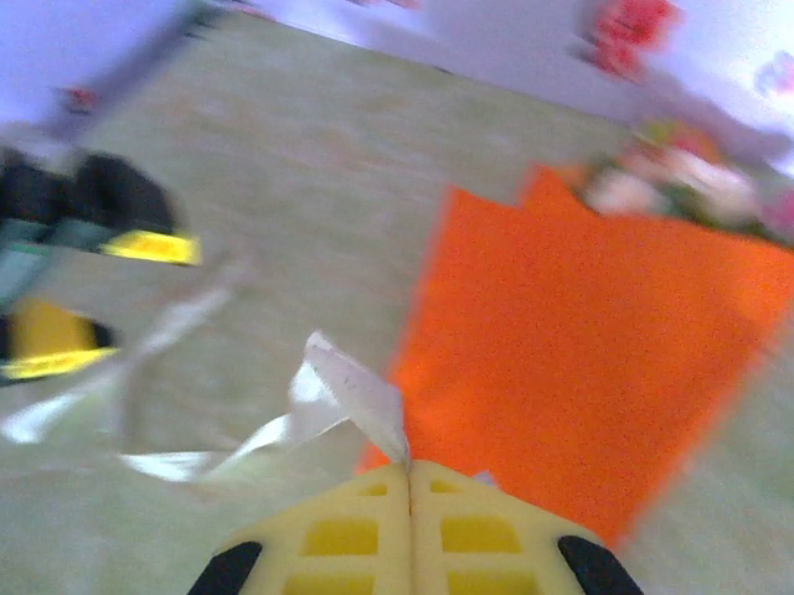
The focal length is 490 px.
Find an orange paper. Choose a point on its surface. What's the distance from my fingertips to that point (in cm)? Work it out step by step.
Where the fingertips would meet: pixel (409, 487), depth ≈ 9.3 cm
Orange paper: pixel (579, 341), depth ≈ 39.7 cm
Ahead = object depth - fingertip depth = 39.7 - 9.3 = 30.4 cm
Right of the fingertips ≈ 14.6 cm
Down from the fingertips ≈ -0.1 cm
Total distance = √(ahead² + right² + down²) = √(30.4² + 14.6² + (-0.1)²) = 33.7 cm
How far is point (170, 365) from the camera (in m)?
0.44
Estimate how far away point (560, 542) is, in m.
0.06
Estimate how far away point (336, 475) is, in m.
0.39
